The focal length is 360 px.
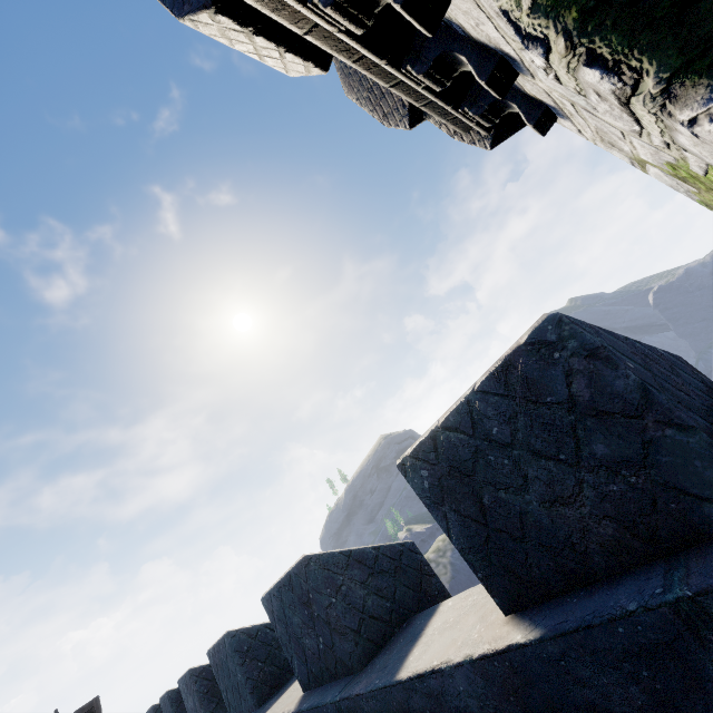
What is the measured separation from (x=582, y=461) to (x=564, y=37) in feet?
4.98

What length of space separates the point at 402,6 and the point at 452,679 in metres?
3.51

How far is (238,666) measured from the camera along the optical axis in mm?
4859

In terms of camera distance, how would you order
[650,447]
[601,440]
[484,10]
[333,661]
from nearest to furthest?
1. [650,447]
2. [601,440]
3. [484,10]
4. [333,661]

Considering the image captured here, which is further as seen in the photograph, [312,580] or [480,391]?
[312,580]

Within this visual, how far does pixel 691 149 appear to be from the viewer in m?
1.05

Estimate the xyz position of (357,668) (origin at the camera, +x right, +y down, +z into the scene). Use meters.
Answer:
(0.00, 2.57, 2.94)

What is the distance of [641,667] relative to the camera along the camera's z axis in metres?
1.26

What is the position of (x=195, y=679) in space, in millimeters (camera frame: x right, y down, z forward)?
(-3032, 6075, 6715)

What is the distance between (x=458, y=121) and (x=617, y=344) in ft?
12.7

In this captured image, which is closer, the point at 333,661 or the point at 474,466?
the point at 474,466

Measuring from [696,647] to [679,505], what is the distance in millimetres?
441

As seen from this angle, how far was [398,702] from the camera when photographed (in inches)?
86.8

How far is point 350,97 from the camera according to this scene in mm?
6039

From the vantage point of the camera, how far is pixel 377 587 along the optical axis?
3395 millimetres

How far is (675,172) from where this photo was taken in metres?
2.53

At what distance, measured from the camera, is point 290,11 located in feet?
8.39

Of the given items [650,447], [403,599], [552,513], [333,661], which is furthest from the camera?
[403,599]

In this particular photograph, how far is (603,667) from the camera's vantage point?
1.35 metres

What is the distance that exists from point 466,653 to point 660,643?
0.99 m

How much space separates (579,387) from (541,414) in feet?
0.69

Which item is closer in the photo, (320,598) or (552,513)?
(552,513)

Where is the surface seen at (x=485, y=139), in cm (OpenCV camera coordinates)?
(160, -270, 444)
